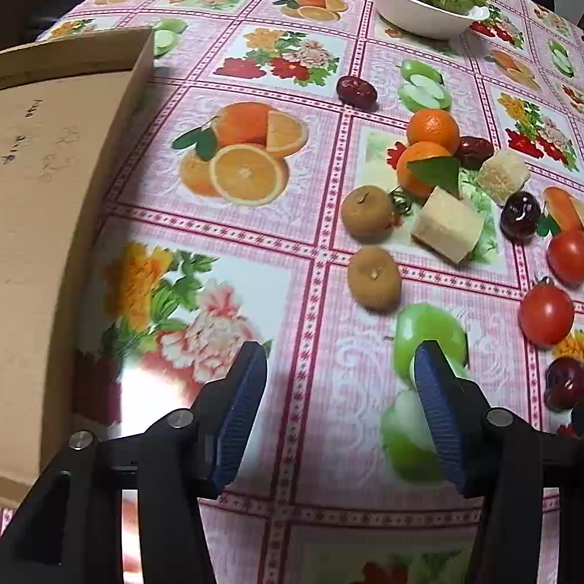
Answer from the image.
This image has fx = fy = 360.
**Question:** To swap the apple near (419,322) and the dark plum-like fruit near (519,220), which way should someone at the camera slide the apple, right or left?
**Answer:** right

**Question:** If the two objects switched spots, which would shift right in the camera's view, the rough yellow-brown round fruit near (374,281) or the dark plum-like fruit near (519,220)?
**Answer:** the rough yellow-brown round fruit

**Question:** If a printed copy of the photo were rotated by 180 degrees once, where would the apple be, right or left?
**Answer:** left

